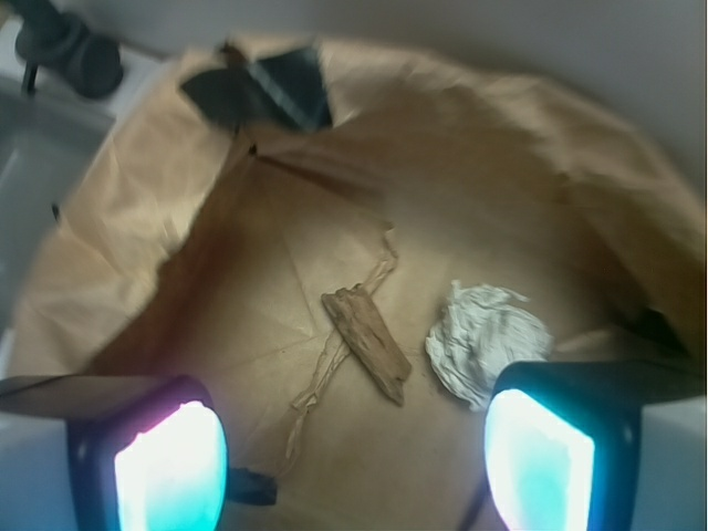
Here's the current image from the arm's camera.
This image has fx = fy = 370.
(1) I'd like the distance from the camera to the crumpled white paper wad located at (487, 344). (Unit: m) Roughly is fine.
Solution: 0.16
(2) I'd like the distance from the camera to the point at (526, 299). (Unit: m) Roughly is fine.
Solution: 0.19
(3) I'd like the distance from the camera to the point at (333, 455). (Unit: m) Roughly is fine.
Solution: 0.19
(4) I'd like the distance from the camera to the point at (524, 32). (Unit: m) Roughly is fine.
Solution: 0.11
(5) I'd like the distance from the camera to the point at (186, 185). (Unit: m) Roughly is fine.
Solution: 0.09
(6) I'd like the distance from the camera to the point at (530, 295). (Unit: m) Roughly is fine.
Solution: 0.20
